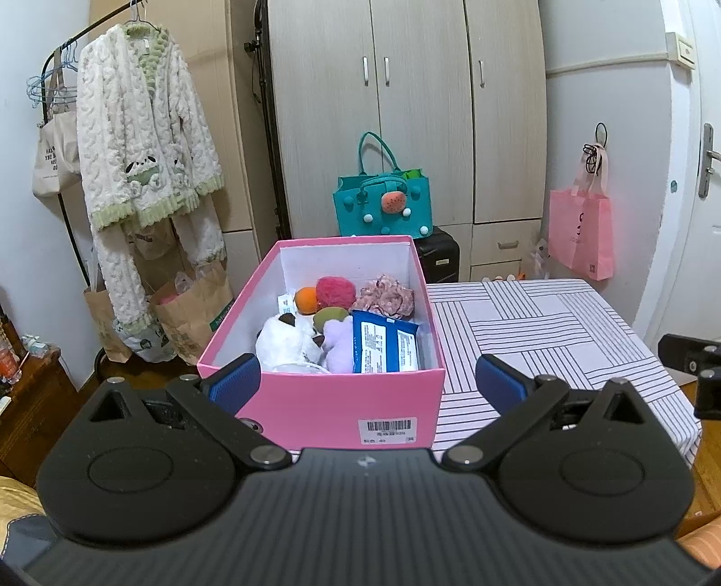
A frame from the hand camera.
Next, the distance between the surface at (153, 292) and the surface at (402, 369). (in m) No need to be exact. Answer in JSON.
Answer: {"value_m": 1.23}
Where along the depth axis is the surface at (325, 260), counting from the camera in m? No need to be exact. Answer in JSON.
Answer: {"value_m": 0.51}
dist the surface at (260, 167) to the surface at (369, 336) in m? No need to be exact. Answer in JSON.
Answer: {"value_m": 1.17}
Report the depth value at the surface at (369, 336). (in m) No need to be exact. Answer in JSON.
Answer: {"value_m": 0.37}
